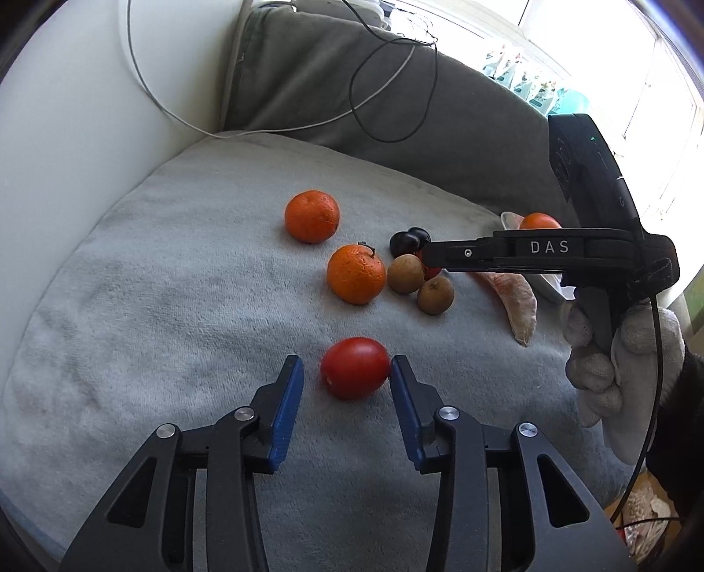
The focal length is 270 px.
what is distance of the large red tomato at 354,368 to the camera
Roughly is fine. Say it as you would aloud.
Eleven centimetres

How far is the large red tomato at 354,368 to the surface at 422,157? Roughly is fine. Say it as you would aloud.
Thirty-five centimetres

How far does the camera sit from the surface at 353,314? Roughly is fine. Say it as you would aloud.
Sixteen centimetres

